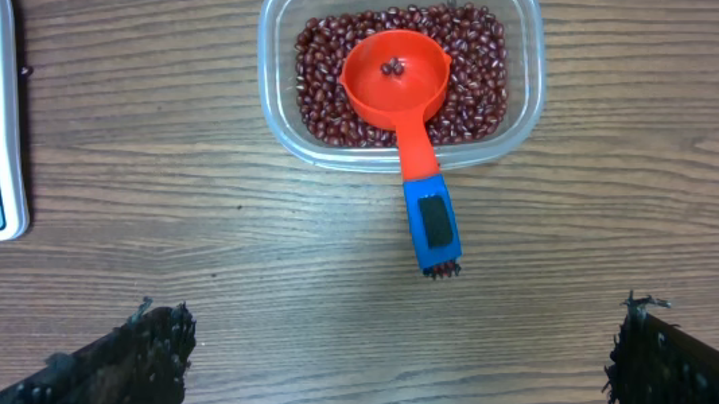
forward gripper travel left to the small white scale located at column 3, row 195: 178 mm.
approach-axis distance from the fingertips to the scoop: 188 mm.
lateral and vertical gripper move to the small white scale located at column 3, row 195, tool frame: 267 mm to the left, 61 mm down.
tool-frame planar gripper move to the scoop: 9 mm to the left, 0 mm up.
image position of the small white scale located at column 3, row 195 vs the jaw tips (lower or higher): Higher.
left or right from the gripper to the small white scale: Left.
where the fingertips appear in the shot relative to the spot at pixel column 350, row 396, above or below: Above.
